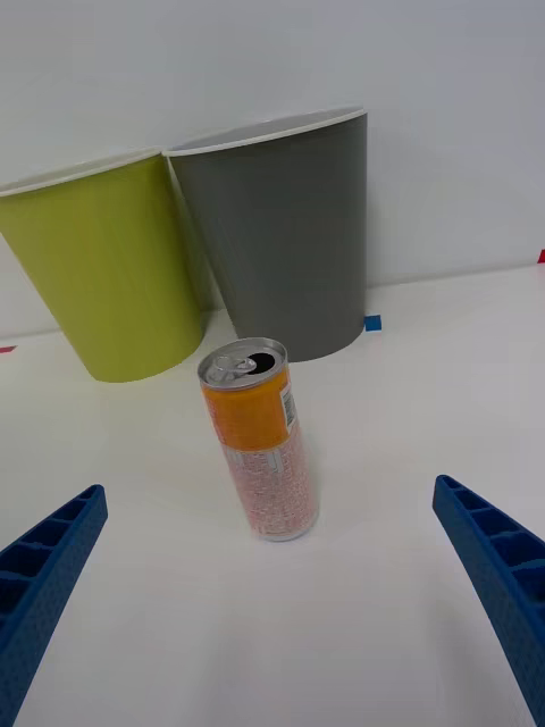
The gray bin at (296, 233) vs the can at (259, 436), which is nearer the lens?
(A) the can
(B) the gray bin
(A) the can
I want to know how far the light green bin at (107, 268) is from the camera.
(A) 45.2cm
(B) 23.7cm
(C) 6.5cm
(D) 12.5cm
(A) 45.2cm
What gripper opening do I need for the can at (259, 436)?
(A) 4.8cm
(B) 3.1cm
(A) 4.8cm
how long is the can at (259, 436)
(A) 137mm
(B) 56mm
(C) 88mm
(A) 137mm
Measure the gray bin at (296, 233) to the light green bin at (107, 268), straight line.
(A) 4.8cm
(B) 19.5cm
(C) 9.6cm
(B) 19.5cm
